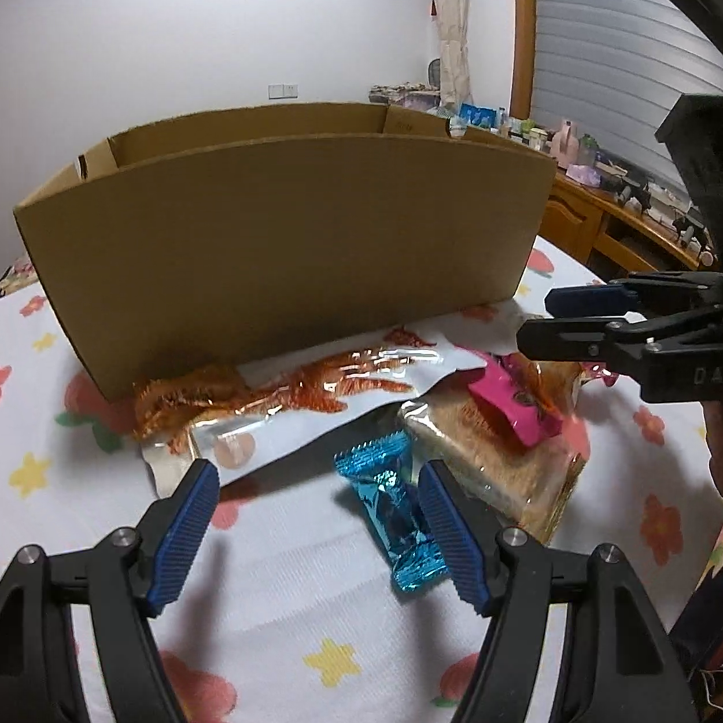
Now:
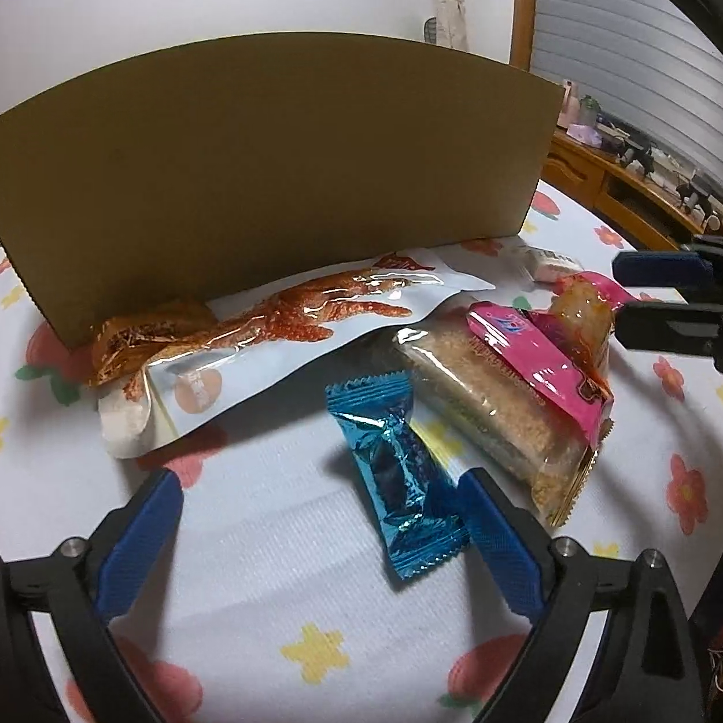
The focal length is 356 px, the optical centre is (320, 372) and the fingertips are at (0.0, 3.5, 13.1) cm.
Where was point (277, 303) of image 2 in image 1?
[300, 376]
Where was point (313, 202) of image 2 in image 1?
[331, 285]
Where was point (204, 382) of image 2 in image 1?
[239, 443]
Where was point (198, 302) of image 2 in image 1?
[230, 368]
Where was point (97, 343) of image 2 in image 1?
[140, 400]
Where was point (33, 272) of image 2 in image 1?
[81, 333]
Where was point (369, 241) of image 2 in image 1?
[380, 313]
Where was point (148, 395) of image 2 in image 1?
[192, 452]
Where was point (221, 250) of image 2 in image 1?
[251, 325]
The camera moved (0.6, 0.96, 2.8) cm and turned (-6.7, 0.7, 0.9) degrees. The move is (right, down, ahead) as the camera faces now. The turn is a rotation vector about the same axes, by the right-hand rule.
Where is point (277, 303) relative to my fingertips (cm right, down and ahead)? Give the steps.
Same point in image 1: (300, 376)
Lens distortion: small
With the camera's turn undone = (300, 376) rotated by (6.7, -0.7, -0.9) degrees = (295, 335)
Parallax in y = 335 − 303 = 32 px
Pixels from centre = 335 − 372 = -37 px
Depth = (focal length × move down − pixels from centre × move ahead) / parallax = (356 × 0.96 − (-37) × 2.8) / 32 = (341.76 − (-103.6)) / 32 = 445.36 / 32 = 13.9 cm
Right of the camera = (x − centre x) × depth / focal length = (277 − 320) × 13.9 / 356 = -1.7 cm
Down from the camera = (y − centre y) × depth / focal length = (303 − 372) × 13.9 / 356 = -2.7 cm
From the fingertips = (right, down, depth) − fingertips = (-1.7, -2.7, 13.9) − (0.0, 3.5, 13.1) = (-1.7, -6.2, 0.8) cm
Would the fingertips close on that exact spot? no
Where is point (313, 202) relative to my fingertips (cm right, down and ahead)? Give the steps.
Same point in image 1: (331, 285)
Lens distortion: too large to triangulate
Estimated depth ≈ 14.7 cm
Right of the camera ≈ -0.3 cm
Down from the camera ≈ -7.6 cm
From the fingertips = (right, down, depth) − fingertips = (-0.3, -7.6, 14.7) − (0.0, 3.5, 13.1) = (-0.3, -11.1, 1.6) cm
Would the fingertips close on that exact spot? no
